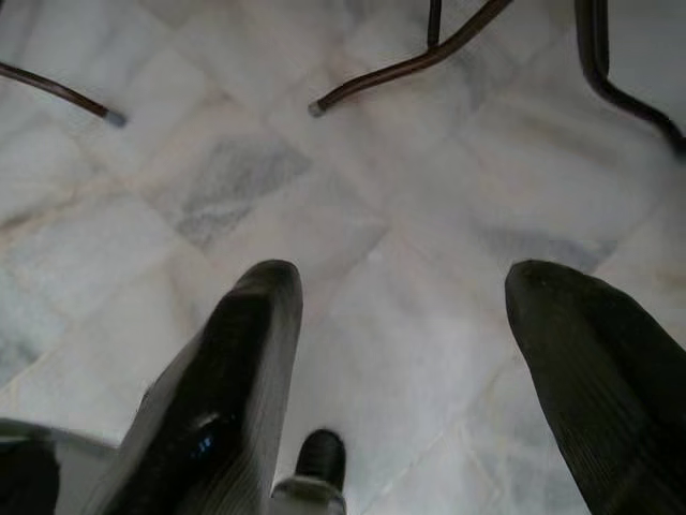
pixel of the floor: (355, 184)
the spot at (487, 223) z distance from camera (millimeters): 694
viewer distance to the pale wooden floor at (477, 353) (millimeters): Not in view.
